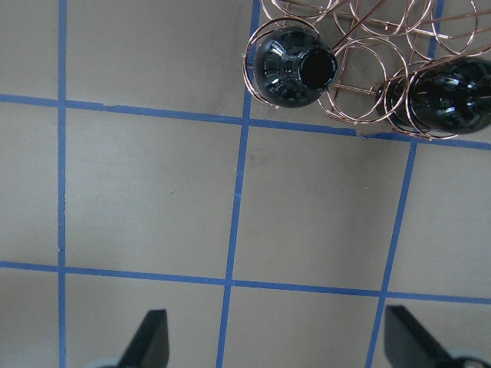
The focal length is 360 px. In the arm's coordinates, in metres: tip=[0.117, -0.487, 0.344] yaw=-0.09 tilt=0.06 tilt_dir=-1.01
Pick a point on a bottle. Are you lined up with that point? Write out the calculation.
Bottle: at (295, 67)
Going straight down, the gripper lands at: (247, 187)
Offset right in the image ~ 0.026 m
Offset up in the image ~ 0.121 m
Image right, in the arm's axes = (cos(yaw), sin(yaw)) = (cos(-0.09), sin(-0.09)) = (0.996, -0.090)
Image up, in the arm's axes = (-sin(yaw), cos(yaw)) = (0.090, 0.996)
Move = offset right * image right + offset up * image up = 0.026 * (0.996, -0.090) + 0.121 * (0.090, 0.996) = (0.037, 0.118) m
Target = tip + move = (0.117, -0.487) + (0.037, 0.118) = (0.154, -0.369) m
Length of the move = sqrt(0.037**2 + 0.118**2) = 0.124 m
Lined up (within 0.02 m)? 0.124 >= 0.02, so no
